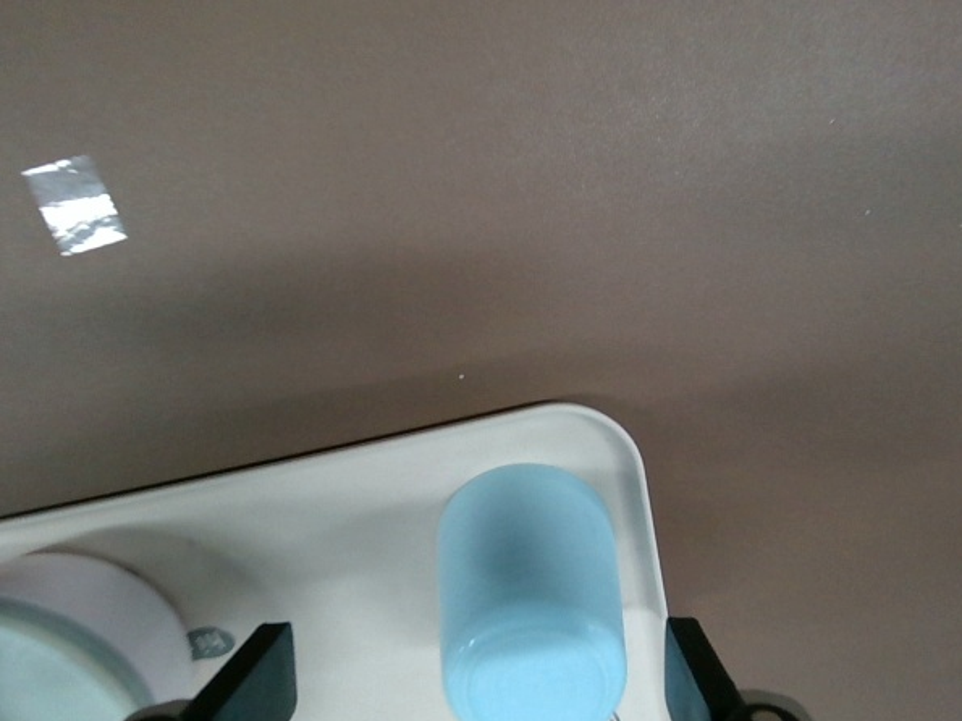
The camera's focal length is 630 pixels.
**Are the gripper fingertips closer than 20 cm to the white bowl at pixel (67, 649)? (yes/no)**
yes

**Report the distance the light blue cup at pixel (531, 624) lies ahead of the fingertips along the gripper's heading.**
~1.9 cm

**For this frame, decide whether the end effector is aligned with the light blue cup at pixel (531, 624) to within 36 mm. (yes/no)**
yes

